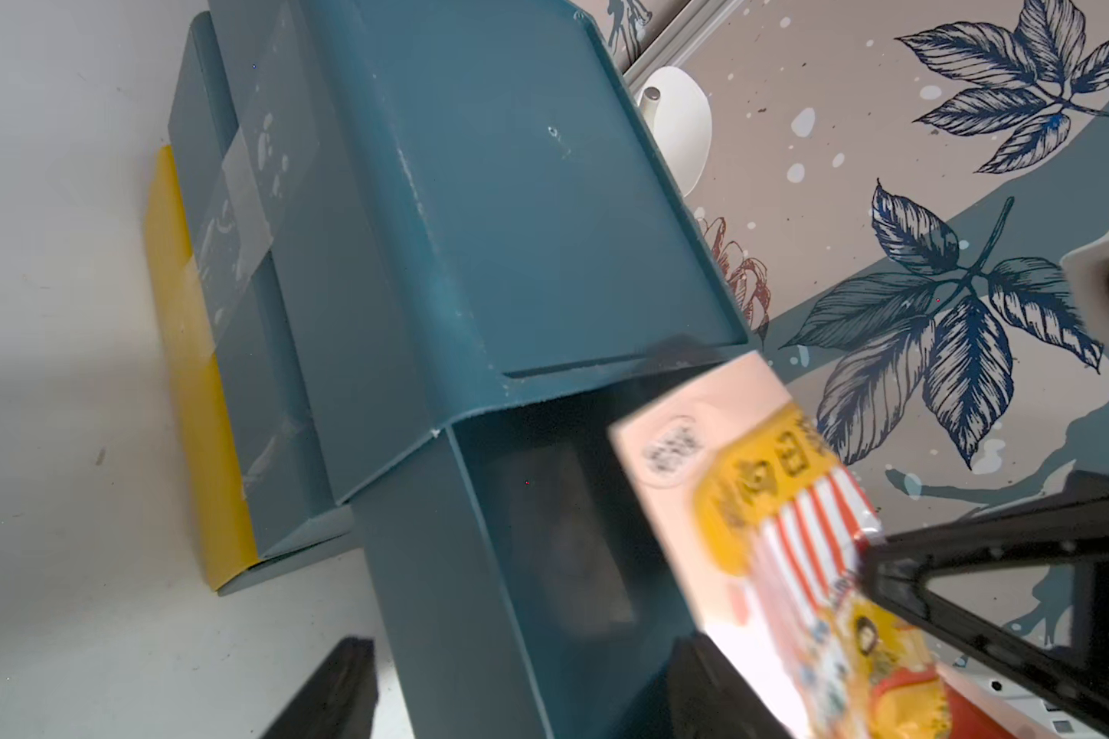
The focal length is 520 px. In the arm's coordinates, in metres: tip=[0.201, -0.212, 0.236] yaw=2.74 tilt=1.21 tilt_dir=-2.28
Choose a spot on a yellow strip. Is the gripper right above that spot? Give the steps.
Yellow strip: at (226, 536)
Going straight down, the gripper lands at: (216, 720)
Error right in the image ≈ -0.028 m
Error up in the image ≈ 0.061 m
Image right, in the arm's axes = (cos(yaw), sin(yaw)) = (cos(2.74), sin(2.74)) = (-0.920, 0.391)
Image up, in the arm's axes = (-sin(yaw), cos(yaw)) = (-0.391, -0.920)
Move = error right × image right + error up × image up = -0.028 × (-0.920, 0.391) + 0.061 × (-0.391, -0.920) = (0.002, -0.067) m
Target = tip + move = (0.201, -0.212) + (0.002, -0.067) = (0.203, -0.279) m
Distance to move = √(0.002² + (-0.067)²) = 0.067 m
Lined up (within 0.02 m)? 0.067 ≥ 0.02, so no
